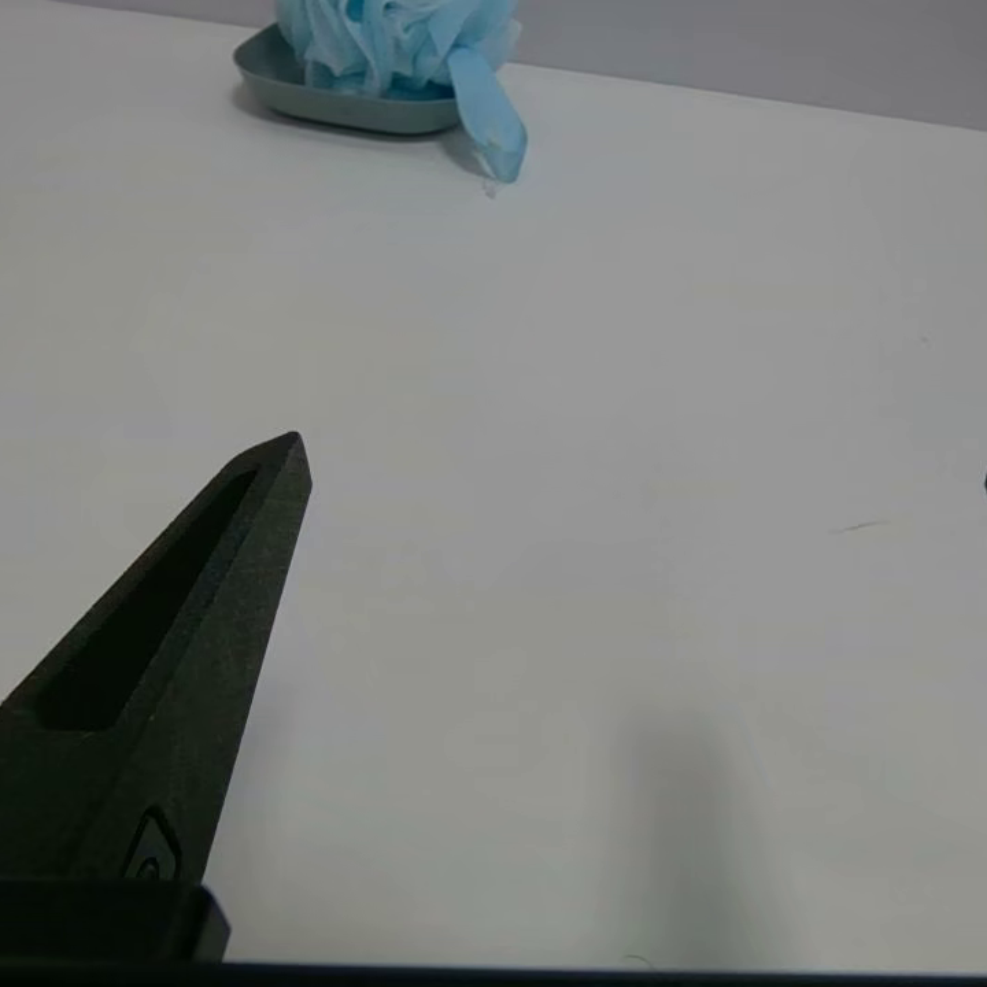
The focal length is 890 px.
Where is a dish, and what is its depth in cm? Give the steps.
Pixel: (303, 100)
Edges: (235, 53), (437, 134)
Size in pixels = √((437 − 235)² + (134 − 53)²) = 218 px
Physical size ≈ 11.6 cm
Depth = focal length × physical size ÷ size in pixels = 890 × 11.6 ÷ 218 = 47.4 cm
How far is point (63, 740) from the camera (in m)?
0.071
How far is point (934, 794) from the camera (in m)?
0.214
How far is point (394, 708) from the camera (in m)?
0.214
